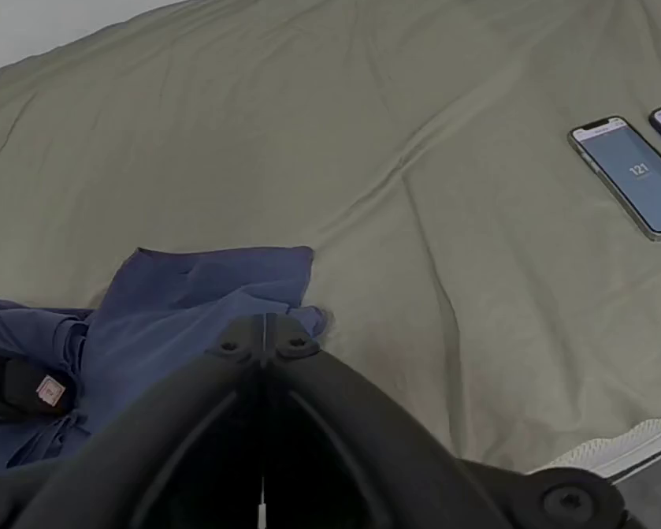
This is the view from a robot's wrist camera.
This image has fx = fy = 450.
How much distance lies between point [169, 256] and point [447, 300], point to point (centimeters)? About 23.6 centimeters
Which lies at a shorter distance from the camera: point [447, 300] or point [169, 256]? Point [447, 300]
How far does point [318, 5] lie from the point of view of this shot (centimeters)? About 71.7 centimeters
